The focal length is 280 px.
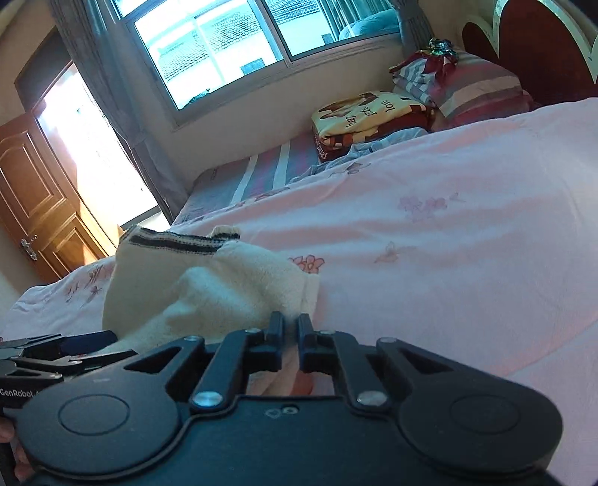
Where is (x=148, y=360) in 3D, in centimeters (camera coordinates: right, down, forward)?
(-4.4, 3.2, 7.3)

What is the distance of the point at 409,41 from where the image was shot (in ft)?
3.87

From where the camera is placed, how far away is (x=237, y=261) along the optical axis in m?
0.17

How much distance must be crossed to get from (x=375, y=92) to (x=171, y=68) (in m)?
1.33

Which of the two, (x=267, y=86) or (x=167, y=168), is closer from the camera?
(x=267, y=86)

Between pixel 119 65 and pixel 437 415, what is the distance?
2.06 meters

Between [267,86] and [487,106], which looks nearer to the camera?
[487,106]

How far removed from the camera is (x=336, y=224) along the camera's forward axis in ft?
0.79

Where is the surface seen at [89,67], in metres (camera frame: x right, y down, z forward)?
(-1.309, -1.206, 1.106)

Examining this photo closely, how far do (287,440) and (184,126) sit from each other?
190.8cm

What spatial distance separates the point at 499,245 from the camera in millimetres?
151

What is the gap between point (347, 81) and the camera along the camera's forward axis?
141.3 cm

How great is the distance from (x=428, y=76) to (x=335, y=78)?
67.2 centimetres

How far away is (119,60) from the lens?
120.4cm

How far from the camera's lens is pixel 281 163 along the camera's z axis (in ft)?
4.24

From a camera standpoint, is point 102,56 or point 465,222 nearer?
point 465,222

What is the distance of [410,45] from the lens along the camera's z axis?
1.20 meters
